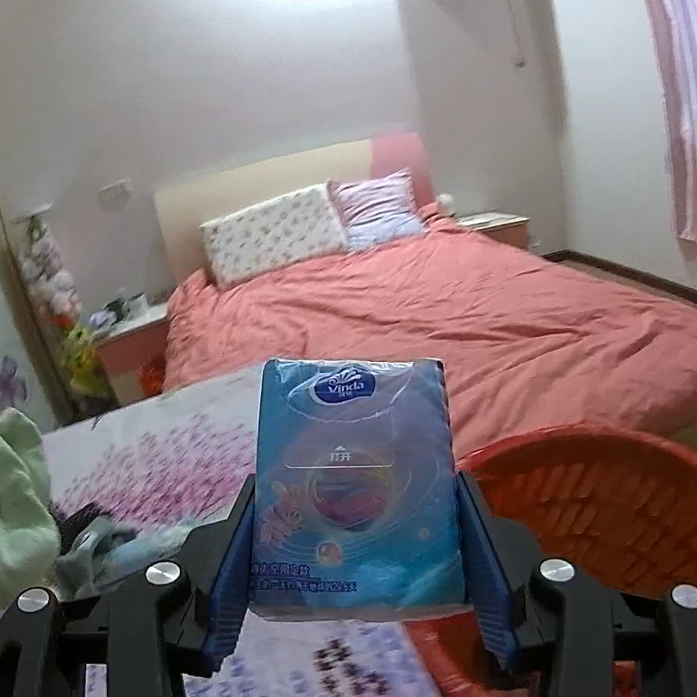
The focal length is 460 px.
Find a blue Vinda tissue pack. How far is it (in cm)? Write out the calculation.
Location: (357, 511)
Opposite edges: (256, 488), (454, 489)
Size in the image = √((454 − 256)² + (489 − 488)²) = 198 px
Physical size ≈ 4.5 cm
Distance = focal length × physical size ÷ size in the image = 460 × 4.5 ÷ 198 = 10.5 cm
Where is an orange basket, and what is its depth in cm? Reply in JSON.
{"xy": [633, 508], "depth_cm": 35.5}
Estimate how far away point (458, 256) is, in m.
1.809
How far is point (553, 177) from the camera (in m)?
2.750
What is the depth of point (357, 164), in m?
2.243
